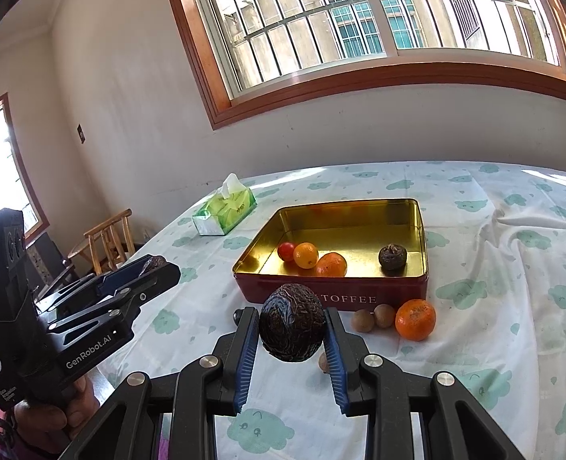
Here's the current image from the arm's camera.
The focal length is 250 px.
which of point (464, 258) and point (467, 225) does the camera see from farther away
[A] point (464, 258)
[B] point (467, 225)

[B]

Which has the larger distance to the camera, point (289, 454) or point (404, 268)?
[A] point (404, 268)
[B] point (289, 454)

[A]

Tell me the distance from the camera to point (199, 329).
[A] 63cm
[B] 7cm
[C] 15cm
[D] 30cm

[D]

Estimate the camera's range to point (483, 198).
[A] 34cm
[B] 61cm

[A]

how far is it point (122, 267) to point (199, 329)
[A] 16cm
[B] 9cm
[C] 56cm
[D] 30cm

[A]

